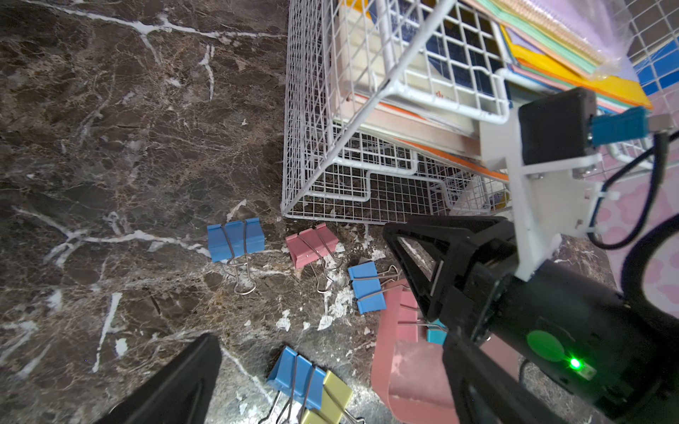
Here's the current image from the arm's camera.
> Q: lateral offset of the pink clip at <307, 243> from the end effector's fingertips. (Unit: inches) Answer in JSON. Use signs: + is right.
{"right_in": -1}
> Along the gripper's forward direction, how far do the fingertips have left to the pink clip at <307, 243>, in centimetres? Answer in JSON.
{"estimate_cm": 15}
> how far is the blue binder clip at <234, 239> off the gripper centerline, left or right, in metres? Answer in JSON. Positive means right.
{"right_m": -0.09}
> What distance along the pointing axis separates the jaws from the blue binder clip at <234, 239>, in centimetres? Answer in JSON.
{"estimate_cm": 13}
